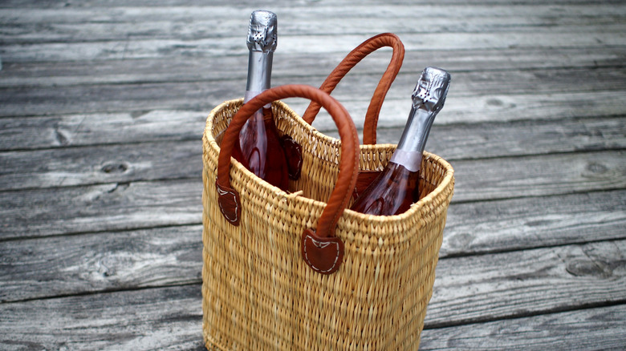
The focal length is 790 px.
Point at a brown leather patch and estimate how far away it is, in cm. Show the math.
Location: (322, 252)
Edges: (302, 237), (339, 265)
Size in pixels = √((339 - 302)² + (265 - 237)²) = 46 px
Physical size ≈ 4.9 cm
Depth = focal length · physical size / size in pixels = 790 · 4.9 / 46 = 84.2 cm
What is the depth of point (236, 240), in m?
0.917
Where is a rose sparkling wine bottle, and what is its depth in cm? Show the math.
Location: (262, 123)
Edges: (258, 10), (263, 179)
Size in pixels = √((263 - 258)² + (179 - 10)²) = 169 px
Physical size ≈ 22.0 cm
Depth = focal length · physical size / size in pixels = 790 · 22.0 / 169 = 102.8 cm
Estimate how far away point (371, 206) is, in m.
0.937
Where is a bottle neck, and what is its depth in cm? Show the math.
Location: (413, 139)
Edges: (404, 167), (424, 110)
Size in pixels = √((424 - 404)² + (167 - 110)²) = 60 px
Physical size ≈ 6.8 cm
Depth = focal length · physical size / size in pixels = 790 · 6.8 / 60 = 89.5 cm
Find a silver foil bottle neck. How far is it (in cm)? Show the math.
Location: (431, 90)
Edges: (423, 109), (440, 68)
Size in pixels = √((440 - 423)² + (109 - 68)²) = 44 px
Physical size ≈ 4.7 cm
Depth = focal length · physical size / size in pixels = 790 · 4.7 / 44 = 84.4 cm
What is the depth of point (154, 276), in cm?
118.0
